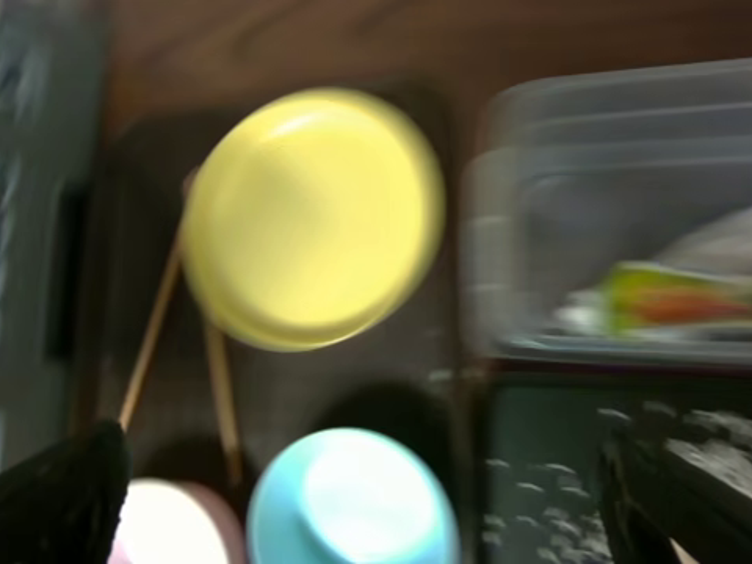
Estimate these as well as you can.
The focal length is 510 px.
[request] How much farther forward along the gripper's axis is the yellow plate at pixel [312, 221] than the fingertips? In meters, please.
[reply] About 0.290 meters, forward only.
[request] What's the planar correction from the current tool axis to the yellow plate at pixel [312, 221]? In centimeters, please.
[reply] Go 3.3 centimeters to the left and 4.6 centimeters down.
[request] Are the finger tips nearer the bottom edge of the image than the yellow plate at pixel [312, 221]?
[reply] Yes.
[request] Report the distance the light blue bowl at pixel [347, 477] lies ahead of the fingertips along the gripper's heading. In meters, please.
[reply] That'd be 0.180 meters.
